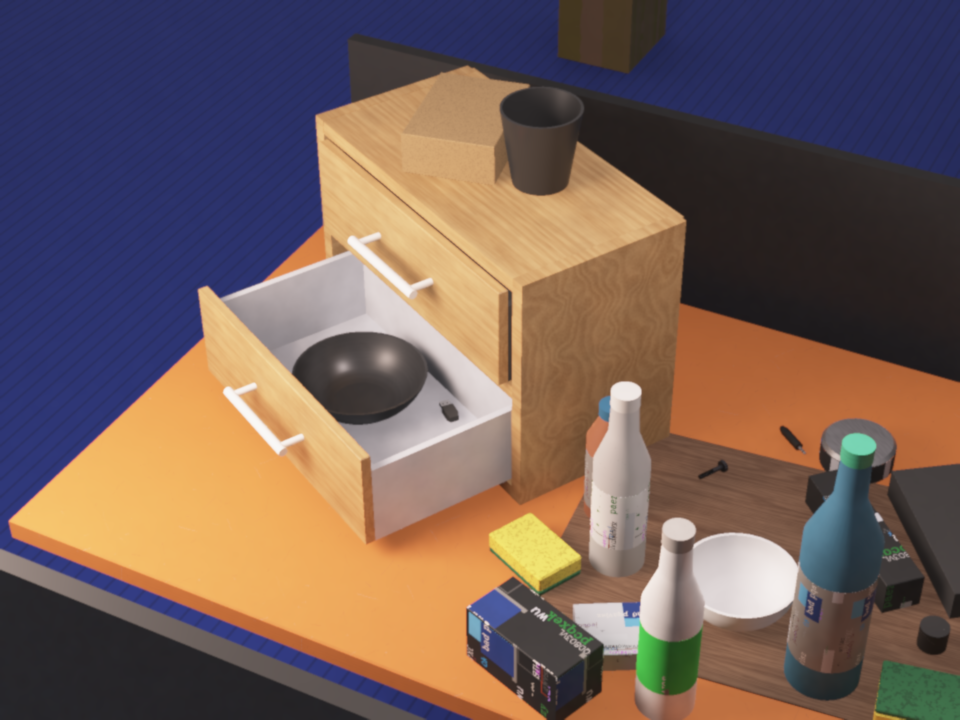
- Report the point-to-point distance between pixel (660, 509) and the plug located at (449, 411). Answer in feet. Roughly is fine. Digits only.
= 1
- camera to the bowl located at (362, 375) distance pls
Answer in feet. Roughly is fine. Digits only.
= 7
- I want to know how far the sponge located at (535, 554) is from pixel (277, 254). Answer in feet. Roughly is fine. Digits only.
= 8
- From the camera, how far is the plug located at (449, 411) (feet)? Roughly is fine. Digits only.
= 7
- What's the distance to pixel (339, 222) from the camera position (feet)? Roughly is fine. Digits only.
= 7
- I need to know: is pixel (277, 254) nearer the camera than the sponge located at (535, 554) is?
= no
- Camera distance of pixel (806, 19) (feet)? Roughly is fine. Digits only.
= 16
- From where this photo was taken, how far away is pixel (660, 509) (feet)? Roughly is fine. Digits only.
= 6
